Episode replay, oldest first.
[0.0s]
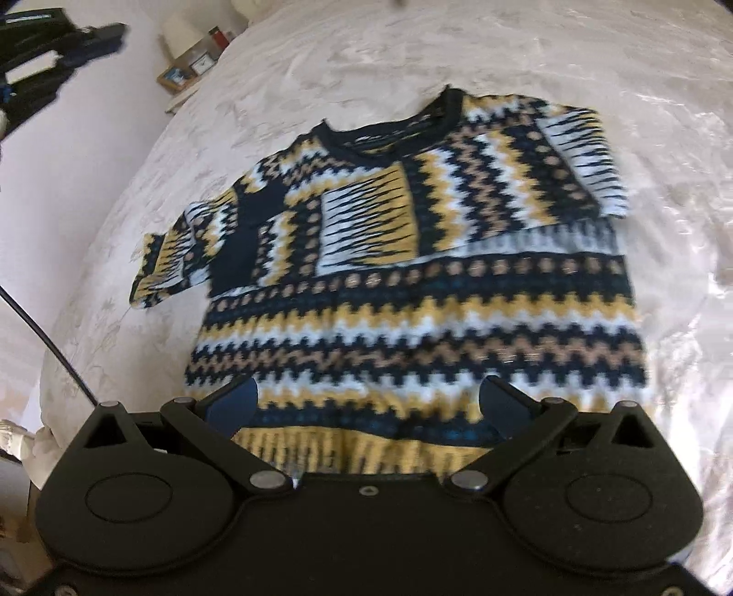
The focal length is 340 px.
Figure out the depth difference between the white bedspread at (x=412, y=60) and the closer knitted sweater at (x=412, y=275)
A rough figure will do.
Around 15 cm
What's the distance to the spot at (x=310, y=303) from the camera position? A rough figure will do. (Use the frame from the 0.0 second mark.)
Around 28 cm
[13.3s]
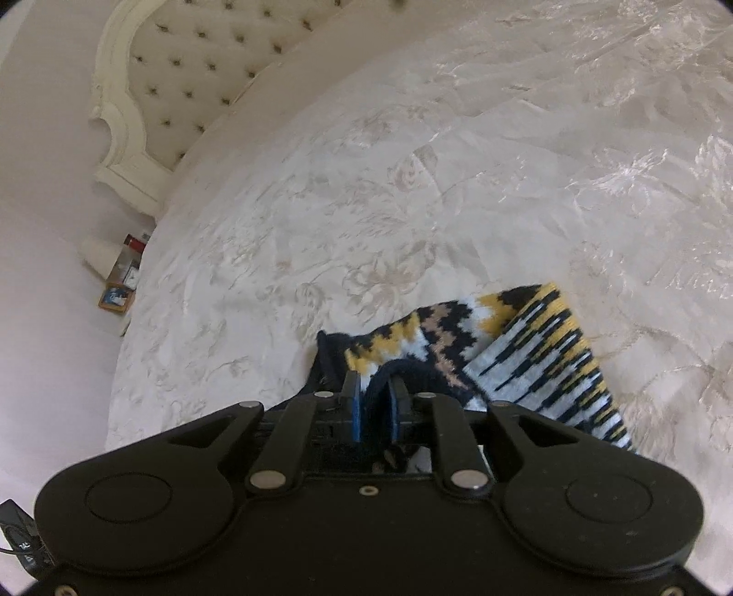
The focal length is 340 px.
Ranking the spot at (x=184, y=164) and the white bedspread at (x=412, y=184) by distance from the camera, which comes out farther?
The spot at (x=184, y=164)
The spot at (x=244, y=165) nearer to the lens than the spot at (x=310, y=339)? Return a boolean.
False
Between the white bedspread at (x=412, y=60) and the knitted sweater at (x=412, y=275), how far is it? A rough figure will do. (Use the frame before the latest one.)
Around 37 cm
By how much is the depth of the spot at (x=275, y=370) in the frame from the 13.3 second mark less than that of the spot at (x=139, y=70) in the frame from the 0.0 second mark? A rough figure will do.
82 cm
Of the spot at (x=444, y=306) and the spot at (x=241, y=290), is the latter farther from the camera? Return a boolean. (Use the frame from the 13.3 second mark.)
True
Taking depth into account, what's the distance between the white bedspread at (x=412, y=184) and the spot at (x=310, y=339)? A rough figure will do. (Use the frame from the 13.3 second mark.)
Around 17 cm
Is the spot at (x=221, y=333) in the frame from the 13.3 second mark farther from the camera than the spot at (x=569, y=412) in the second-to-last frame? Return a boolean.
True
